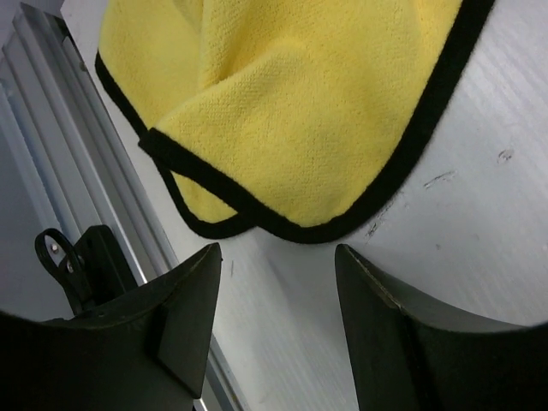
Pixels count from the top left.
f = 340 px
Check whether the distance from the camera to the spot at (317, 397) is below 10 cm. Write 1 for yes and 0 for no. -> 0
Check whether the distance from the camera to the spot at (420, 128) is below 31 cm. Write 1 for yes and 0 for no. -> 1
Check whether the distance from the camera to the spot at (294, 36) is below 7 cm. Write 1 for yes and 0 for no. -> 0
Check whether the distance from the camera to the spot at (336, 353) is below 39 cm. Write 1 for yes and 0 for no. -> 1
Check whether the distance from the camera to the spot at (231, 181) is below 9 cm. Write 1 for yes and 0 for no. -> 0
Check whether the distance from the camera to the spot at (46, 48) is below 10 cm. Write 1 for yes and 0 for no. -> 0
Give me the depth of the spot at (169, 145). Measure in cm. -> 14.2
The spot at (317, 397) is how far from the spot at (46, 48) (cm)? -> 31.6
